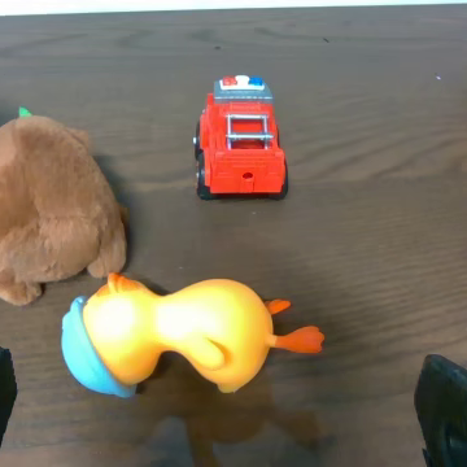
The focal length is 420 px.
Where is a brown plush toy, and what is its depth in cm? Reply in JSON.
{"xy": [47, 214], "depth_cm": 21.7}
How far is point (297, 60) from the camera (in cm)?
46.2
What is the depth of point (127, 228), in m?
0.291
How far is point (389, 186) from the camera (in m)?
0.328
